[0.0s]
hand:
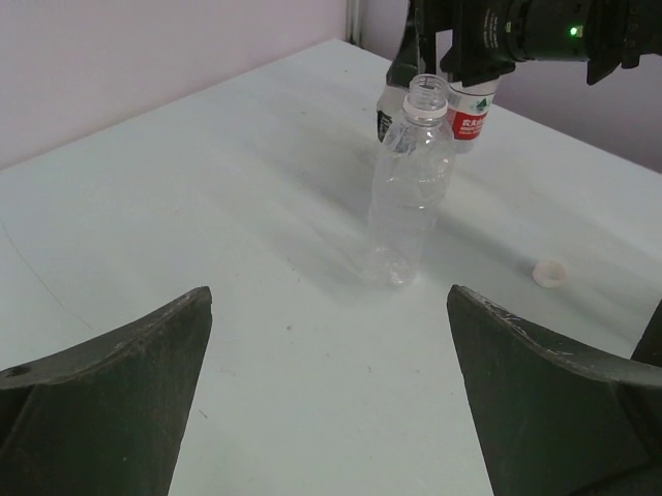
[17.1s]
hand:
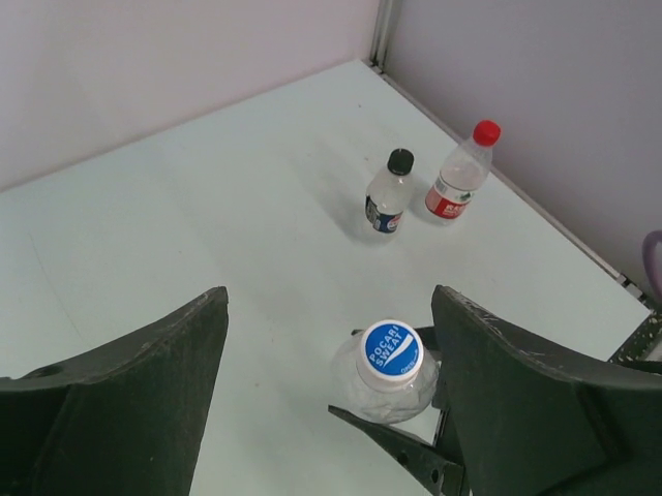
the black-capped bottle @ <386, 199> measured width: 0.05 m
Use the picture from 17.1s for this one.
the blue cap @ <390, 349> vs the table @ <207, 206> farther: the table
